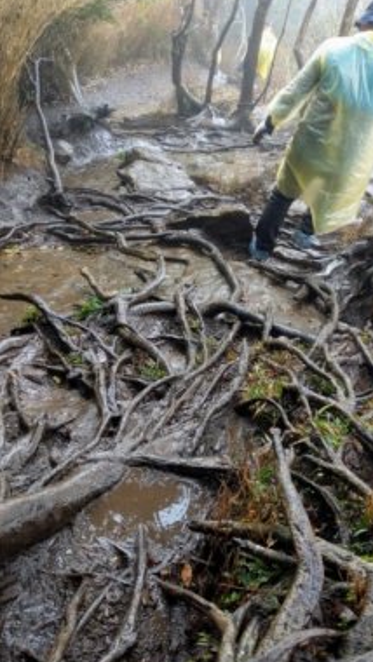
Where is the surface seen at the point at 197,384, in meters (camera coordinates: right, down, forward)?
(0.07, 0.33, 4.00)

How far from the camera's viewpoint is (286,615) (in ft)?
7.01

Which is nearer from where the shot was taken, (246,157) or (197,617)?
(197,617)

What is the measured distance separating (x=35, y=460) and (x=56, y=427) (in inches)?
10.0

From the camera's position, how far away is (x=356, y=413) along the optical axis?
3841 millimetres

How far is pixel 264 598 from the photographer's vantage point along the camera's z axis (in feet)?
7.85

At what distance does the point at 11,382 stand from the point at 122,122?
29.4 ft

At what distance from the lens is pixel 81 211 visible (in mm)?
7481

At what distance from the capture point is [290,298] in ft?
19.0

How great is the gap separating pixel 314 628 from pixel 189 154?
9370mm

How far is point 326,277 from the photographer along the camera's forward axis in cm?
635

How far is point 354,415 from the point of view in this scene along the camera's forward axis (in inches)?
140

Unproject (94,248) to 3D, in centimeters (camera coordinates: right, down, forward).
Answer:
(-88, -80, 645)

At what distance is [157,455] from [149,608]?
87cm

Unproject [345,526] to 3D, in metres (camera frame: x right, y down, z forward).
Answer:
(0.70, 0.86, 2.81)

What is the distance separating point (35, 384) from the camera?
4033 millimetres

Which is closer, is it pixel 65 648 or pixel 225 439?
pixel 65 648

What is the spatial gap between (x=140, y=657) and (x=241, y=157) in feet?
31.3

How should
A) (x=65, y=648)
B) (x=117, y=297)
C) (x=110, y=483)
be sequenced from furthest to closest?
(x=117, y=297), (x=110, y=483), (x=65, y=648)

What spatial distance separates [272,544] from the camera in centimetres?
270

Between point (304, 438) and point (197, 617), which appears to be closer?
point (197, 617)

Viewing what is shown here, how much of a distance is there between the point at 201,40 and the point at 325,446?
699 inches

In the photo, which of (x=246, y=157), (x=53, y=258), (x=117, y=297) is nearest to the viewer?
(x=117, y=297)
